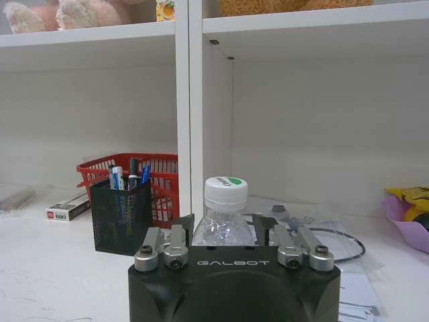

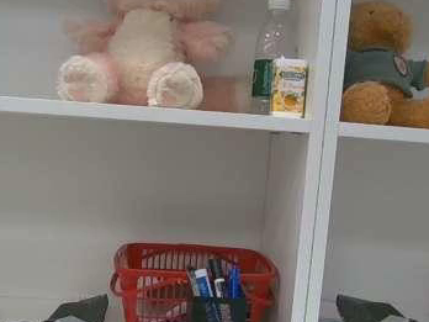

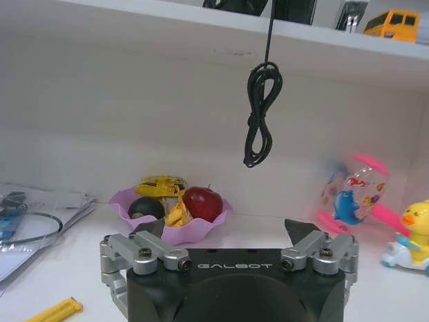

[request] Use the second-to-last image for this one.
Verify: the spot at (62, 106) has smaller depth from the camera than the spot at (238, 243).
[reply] yes
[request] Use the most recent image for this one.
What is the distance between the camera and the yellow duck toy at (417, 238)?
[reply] 442 millimeters
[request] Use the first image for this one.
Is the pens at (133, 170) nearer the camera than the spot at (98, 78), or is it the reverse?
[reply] the pens at (133, 170)
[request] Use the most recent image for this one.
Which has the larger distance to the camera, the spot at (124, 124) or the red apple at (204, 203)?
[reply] the spot at (124, 124)
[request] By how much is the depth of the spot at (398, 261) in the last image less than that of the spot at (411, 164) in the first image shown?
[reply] 81 millimeters
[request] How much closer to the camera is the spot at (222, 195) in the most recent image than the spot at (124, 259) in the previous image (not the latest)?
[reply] 175 millimeters
